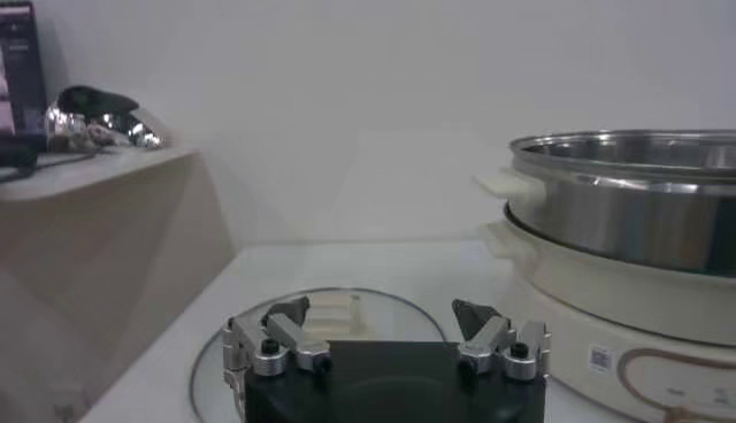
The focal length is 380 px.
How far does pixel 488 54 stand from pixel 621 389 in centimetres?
53.5

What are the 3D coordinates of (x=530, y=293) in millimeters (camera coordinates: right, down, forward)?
(157, 73, 366)

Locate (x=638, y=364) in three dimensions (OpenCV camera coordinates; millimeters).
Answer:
(208, 113, 289)

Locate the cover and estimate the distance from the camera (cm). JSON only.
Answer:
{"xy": [330, 312], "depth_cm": 42.5}

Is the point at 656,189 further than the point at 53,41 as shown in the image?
No

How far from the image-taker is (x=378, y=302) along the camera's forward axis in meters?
0.517

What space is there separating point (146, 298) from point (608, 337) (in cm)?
87.5

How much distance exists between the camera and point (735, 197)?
0.245m

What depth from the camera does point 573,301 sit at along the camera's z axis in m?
0.319

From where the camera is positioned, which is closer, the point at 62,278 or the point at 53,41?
the point at 53,41

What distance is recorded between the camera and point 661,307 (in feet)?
0.888

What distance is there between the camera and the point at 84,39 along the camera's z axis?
0.689 meters

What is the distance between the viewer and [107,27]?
678 mm

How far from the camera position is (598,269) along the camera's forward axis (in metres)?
0.295

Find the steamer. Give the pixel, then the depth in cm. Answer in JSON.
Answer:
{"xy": [627, 217], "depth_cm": 27.4}

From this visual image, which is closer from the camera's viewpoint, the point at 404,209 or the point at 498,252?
the point at 498,252

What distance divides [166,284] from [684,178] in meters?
0.883

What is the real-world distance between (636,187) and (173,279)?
0.837 m

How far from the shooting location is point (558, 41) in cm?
63.0
